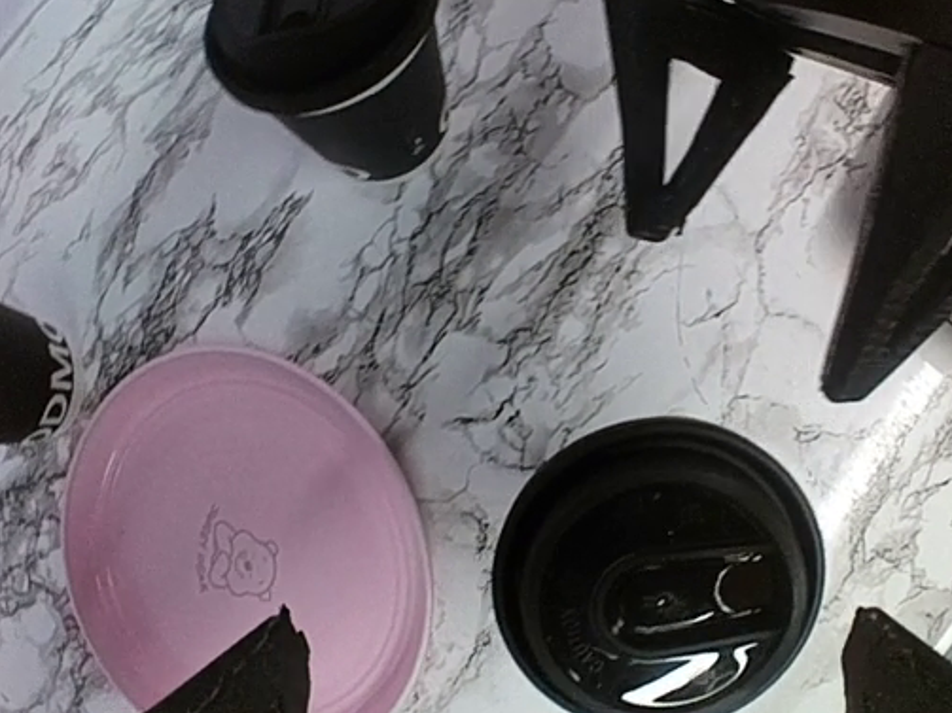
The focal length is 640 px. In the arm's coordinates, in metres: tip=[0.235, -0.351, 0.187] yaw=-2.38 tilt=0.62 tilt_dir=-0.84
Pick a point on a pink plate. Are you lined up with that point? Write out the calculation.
Pink plate: pixel (235, 494)
Going straight down, the gripper lands at: (571, 590)
Offset right in the image ≈ -0.155 m
Offset up in the image ≈ 0.010 m
Image right, in the arm's axes = (cos(yaw), sin(yaw)) = (cos(-2.38), sin(-2.38)) = (-0.724, -0.690)
Image up, in the arm's axes = (-sin(yaw), cos(yaw)) = (0.690, -0.724)
Move = offset right × image right + offset up × image up = -0.155 × (-0.724, -0.690) + 0.010 × (0.690, -0.724) = (0.119, 0.100) m
Goal = tip + move = (0.235, -0.351) + (0.119, 0.100) = (0.354, -0.251) m
Length of the move = √(0.119² + 0.100²) = 0.155 m
Lined up (within 0.02 m)? 0.155 ≥ 0.02, so no
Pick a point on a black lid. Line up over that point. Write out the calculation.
Black lid: pixel (659, 573)
Going straight down, the gripper lands at: (571, 590)
Offset right in the image ≈ 0.021 m
Offset up in the image ≈ 0.003 m
Image right, in the arm's axes = (cos(yaw), sin(yaw)) = (cos(-2.38), sin(-2.38)) = (-0.724, -0.690)
Image up, in the arm's axes = (-sin(yaw), cos(yaw)) = (0.690, -0.724)
Move = offset right × image right + offset up × image up = 0.021 × (-0.724, -0.690) + 0.003 × (0.690, -0.724) = (-0.013, -0.017) m
Goal = tip + move = (0.235, -0.351) + (-0.013, -0.017) = (0.222, -0.368) m
Length of the move = √((-0.013)² + (-0.017)²) = 0.021 m
Lined up before the move (within 0.02 m)? 0.021 ≥ 0.02, so no
